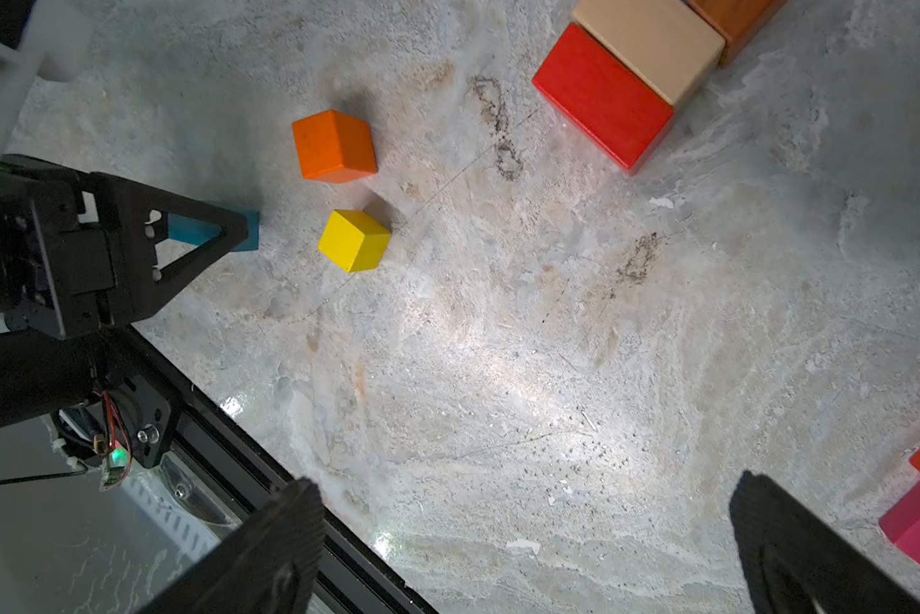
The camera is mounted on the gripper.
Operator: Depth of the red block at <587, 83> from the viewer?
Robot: Approx. 7.2 inches.
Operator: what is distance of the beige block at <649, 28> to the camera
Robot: Approx. 6.9 inches.
